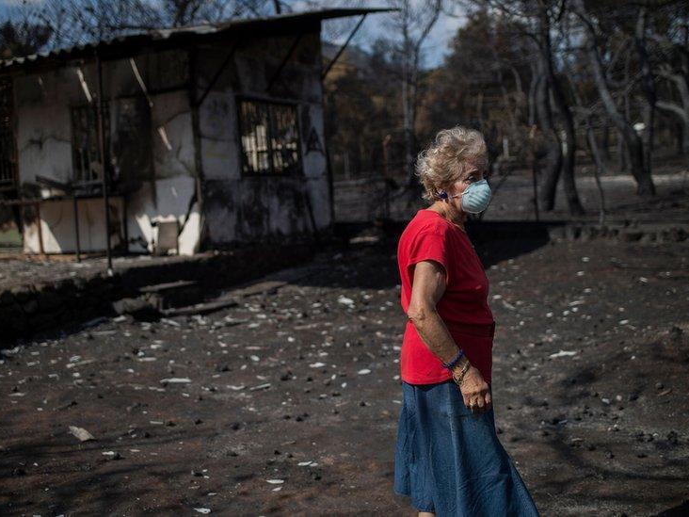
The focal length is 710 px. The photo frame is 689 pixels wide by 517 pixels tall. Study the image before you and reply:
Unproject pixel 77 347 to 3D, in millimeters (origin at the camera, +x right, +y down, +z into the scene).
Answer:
(-3002, 1006, 7905)

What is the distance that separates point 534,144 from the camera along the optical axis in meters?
16.7

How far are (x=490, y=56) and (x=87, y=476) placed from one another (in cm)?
3606

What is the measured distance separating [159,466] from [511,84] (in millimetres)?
40027

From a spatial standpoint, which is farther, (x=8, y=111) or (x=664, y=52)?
(x=664, y=52)

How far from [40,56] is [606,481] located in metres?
8.93

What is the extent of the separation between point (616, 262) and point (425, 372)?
9.06 metres

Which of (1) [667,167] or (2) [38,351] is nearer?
(2) [38,351]

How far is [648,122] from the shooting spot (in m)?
21.1

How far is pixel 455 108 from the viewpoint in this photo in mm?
41286

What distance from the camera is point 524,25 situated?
17749 millimetres

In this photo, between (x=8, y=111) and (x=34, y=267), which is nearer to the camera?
(x=34, y=267)

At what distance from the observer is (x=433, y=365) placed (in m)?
2.65

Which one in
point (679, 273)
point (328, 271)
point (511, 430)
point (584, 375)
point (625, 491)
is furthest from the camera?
point (328, 271)

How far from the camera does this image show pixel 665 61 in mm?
25215

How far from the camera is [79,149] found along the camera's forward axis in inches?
475

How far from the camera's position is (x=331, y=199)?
1477cm

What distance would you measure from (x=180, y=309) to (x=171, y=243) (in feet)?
6.98

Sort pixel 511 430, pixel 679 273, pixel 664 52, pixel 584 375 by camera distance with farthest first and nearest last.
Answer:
1. pixel 664 52
2. pixel 679 273
3. pixel 584 375
4. pixel 511 430

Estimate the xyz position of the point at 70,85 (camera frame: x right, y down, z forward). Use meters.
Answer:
(-4.70, -2.97, 12.03)

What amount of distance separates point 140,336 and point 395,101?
121 ft

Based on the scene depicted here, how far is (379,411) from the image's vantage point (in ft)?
18.0

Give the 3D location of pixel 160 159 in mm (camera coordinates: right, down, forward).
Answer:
(-3026, -1625, 11602)
